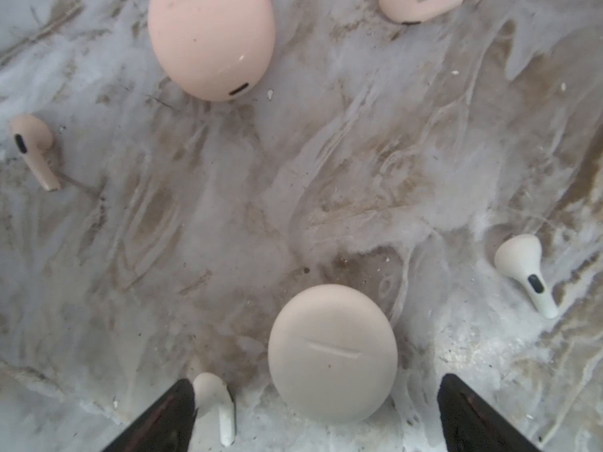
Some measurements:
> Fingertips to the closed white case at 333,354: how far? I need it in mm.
Estimated at 15 mm.
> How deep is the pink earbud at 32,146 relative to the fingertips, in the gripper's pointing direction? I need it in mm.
I'd say 66 mm.
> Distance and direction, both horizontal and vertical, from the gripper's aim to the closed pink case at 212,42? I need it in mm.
37 mm to the left and 105 mm up.
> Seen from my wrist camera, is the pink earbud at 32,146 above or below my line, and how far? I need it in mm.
Shift 69 mm up to line up.
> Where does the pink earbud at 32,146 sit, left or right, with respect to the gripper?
The pink earbud at 32,146? left.
